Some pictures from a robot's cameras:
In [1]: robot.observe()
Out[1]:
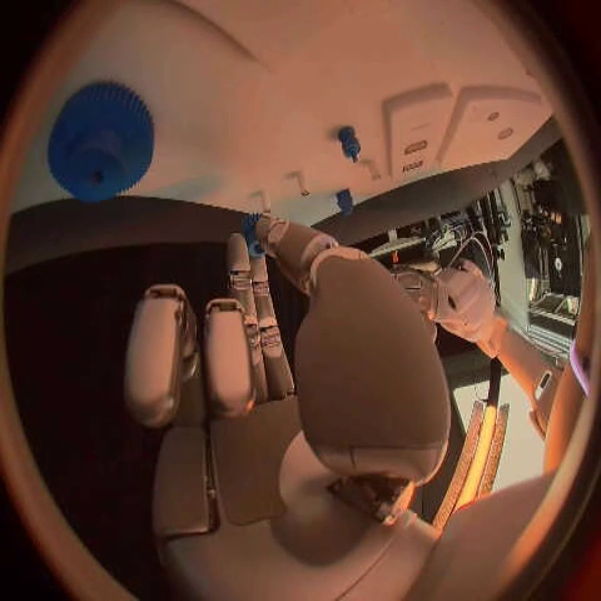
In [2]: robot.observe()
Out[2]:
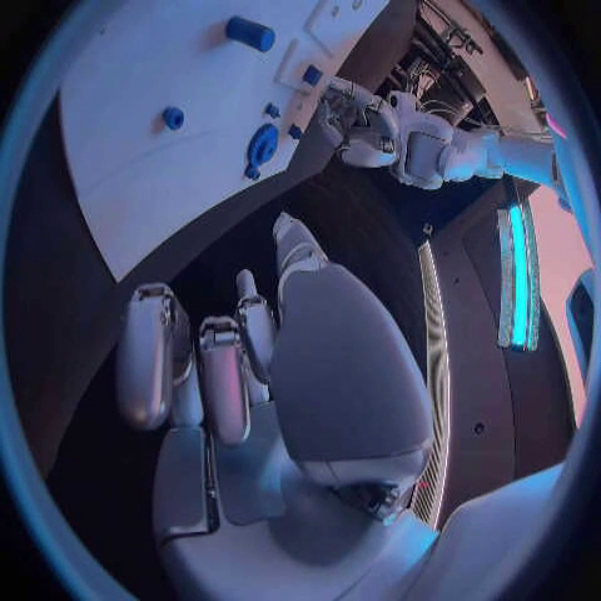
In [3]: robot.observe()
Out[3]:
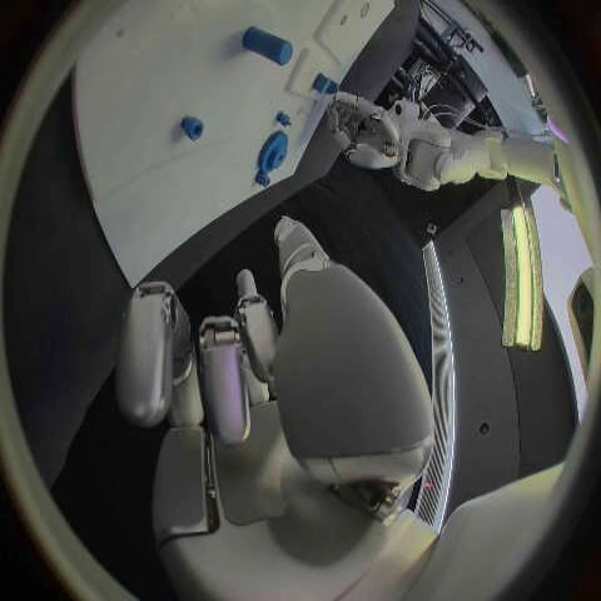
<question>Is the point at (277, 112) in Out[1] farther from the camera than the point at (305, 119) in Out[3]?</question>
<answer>No.</answer>
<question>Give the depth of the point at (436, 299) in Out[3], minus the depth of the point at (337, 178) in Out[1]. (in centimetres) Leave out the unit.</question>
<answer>135.0</answer>
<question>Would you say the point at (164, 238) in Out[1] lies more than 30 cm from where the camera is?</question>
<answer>No.</answer>
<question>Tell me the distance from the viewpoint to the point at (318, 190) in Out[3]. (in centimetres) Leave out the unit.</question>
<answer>134.5</answer>
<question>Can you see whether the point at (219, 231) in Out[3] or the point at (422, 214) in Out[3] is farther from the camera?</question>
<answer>point at (422, 214) in Out[3]</answer>
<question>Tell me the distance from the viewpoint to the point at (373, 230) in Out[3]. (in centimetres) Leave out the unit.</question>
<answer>151.9</answer>
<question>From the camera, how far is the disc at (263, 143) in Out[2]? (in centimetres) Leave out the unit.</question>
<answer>20.6</answer>
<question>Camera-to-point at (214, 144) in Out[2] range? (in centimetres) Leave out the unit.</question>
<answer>14.7</answer>
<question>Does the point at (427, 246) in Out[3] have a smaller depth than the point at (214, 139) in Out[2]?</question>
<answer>No.</answer>
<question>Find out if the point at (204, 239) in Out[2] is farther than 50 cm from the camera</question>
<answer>No.</answer>
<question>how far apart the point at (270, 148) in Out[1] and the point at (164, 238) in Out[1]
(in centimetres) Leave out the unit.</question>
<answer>16.7</answer>
